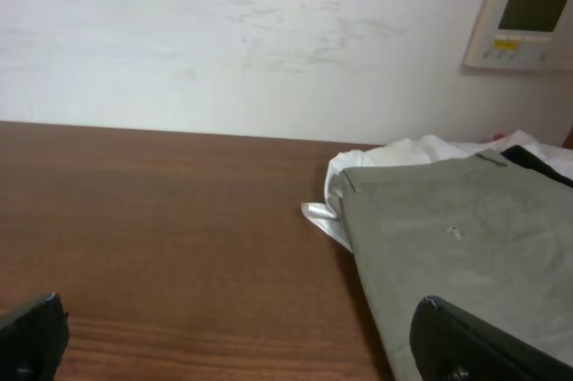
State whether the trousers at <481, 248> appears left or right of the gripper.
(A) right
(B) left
A
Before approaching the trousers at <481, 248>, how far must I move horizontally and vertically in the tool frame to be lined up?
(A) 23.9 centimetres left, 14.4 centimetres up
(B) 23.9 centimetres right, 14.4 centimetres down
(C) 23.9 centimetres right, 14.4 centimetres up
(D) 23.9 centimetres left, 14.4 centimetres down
B
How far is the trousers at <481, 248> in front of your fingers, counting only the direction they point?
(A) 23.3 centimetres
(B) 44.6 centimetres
A
